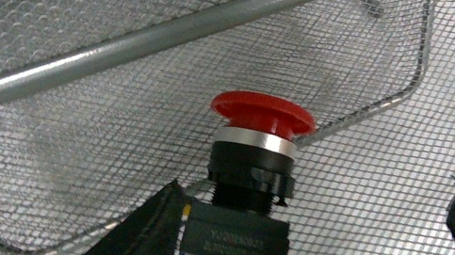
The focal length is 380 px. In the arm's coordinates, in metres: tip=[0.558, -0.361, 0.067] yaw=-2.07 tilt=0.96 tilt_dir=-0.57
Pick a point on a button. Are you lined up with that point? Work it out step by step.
Button: at (251, 184)
Spot straight below the gripper: (295, 201)
Offset right in the picture ≈ -0.014 m
Offset up in the picture ≈ 0.004 m
Picture right, in the arm's axes = (cos(yaw), sin(yaw)) = (cos(-2.07), sin(-2.07)) = (-0.479, -0.878)
Picture up, in the arm's axes = (-sin(yaw), cos(yaw)) = (0.878, -0.479)
Move = offset right × picture right + offset up × picture up = -0.014 × (-0.479, -0.878) + 0.004 × (0.878, -0.479) = (0.010, 0.010) m
New position = tip + move = (0.558, -0.361) + (0.010, 0.010) = (0.568, -0.351) m
Distance to move = √(0.010² + 0.010²) = 0.014 m
Lined up (within 0.02 m)? 0.014 < 0.02, so yes
